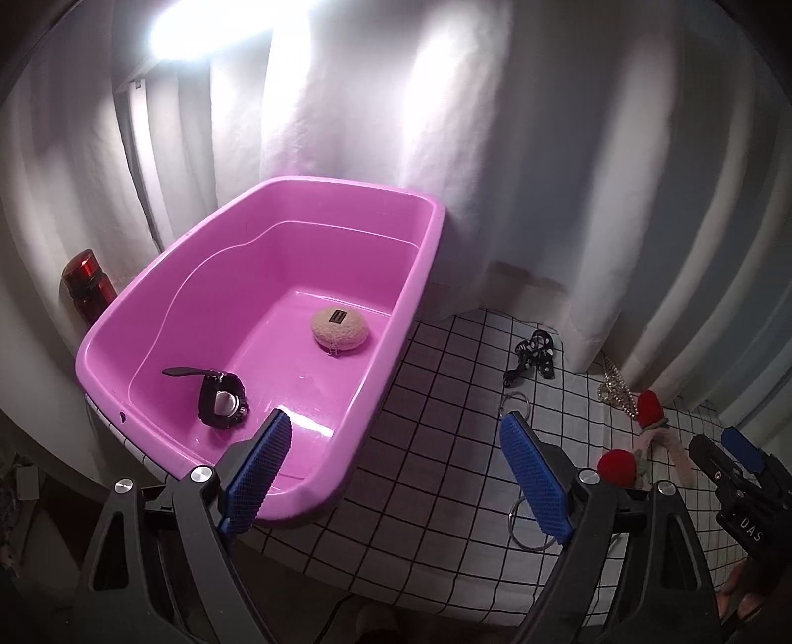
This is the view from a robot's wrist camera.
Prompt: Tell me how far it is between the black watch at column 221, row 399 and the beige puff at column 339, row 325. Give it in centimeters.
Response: 17.2 cm

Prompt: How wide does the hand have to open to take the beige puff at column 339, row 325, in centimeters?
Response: 7.1 cm

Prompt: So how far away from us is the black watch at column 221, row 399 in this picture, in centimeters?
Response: 29.1 cm

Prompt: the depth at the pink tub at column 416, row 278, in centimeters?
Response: 22.2 cm

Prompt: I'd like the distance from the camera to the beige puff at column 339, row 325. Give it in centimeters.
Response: 37.5 cm

